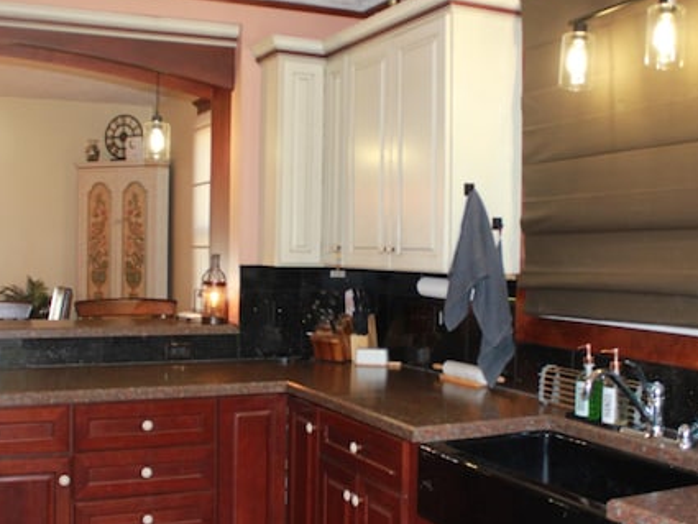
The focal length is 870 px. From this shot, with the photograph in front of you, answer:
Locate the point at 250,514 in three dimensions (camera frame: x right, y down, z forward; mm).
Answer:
(-379, 971, 3360)

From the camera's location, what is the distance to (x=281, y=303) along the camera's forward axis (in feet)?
13.4

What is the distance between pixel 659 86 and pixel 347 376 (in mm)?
1653

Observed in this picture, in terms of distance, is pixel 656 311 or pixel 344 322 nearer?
pixel 656 311

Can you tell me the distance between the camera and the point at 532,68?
3.06 m

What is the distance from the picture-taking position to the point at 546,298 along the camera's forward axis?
3020 mm

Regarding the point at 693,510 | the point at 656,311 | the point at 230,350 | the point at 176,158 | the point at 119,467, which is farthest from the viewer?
the point at 176,158

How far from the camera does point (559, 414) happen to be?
2.79 meters

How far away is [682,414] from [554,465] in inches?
17.0

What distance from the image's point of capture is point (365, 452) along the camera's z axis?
284 cm

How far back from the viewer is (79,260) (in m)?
7.33

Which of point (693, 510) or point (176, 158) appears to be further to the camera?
point (176, 158)

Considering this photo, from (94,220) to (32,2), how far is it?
3710 millimetres

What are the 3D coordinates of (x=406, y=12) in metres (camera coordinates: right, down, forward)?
(0.21, -0.93, 3.25)

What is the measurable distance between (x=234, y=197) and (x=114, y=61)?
2.68 ft

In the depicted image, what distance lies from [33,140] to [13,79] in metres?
0.89

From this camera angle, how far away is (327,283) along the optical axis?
4.19m

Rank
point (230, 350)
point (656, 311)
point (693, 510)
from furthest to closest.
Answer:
point (230, 350) → point (656, 311) → point (693, 510)

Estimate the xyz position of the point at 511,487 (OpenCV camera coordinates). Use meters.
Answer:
(0.40, 0.56, 2.19)

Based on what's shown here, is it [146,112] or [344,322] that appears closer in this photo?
[344,322]

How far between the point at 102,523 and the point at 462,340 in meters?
1.53

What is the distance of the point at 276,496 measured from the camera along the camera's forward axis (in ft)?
11.1

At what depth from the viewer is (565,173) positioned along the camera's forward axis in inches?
114
